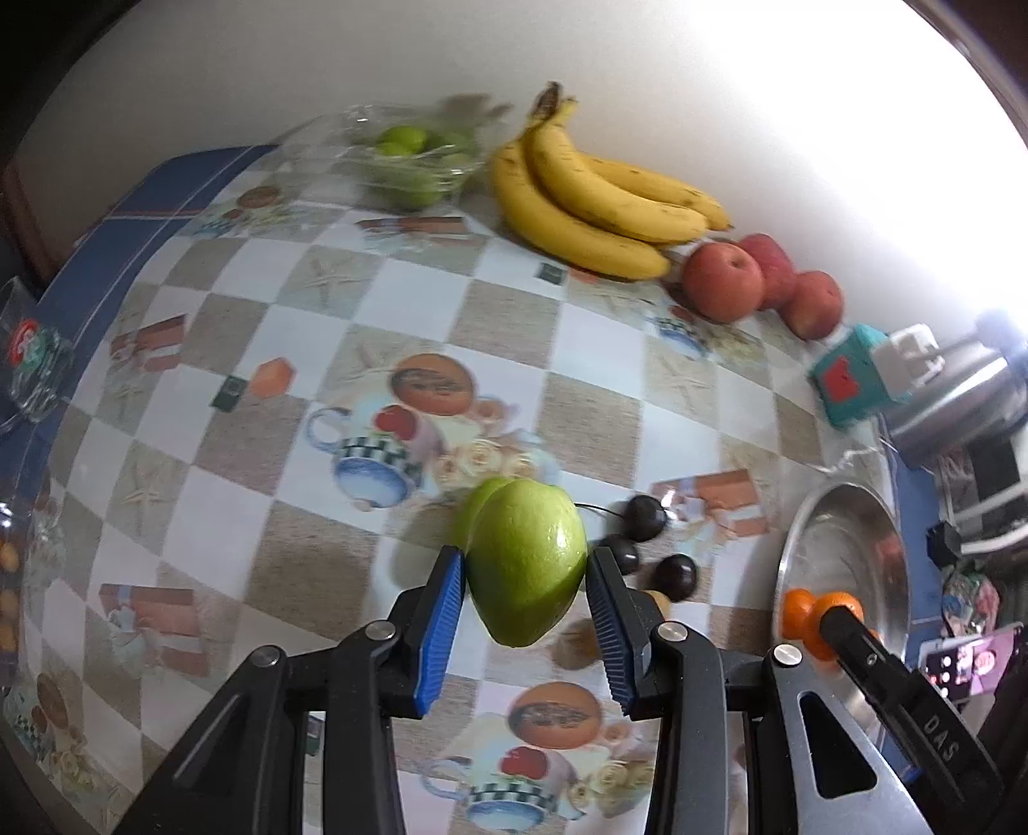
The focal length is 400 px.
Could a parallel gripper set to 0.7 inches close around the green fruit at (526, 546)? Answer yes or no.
No
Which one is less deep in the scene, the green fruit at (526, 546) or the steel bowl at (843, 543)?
The green fruit
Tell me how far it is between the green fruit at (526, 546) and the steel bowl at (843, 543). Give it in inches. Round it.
13 inches
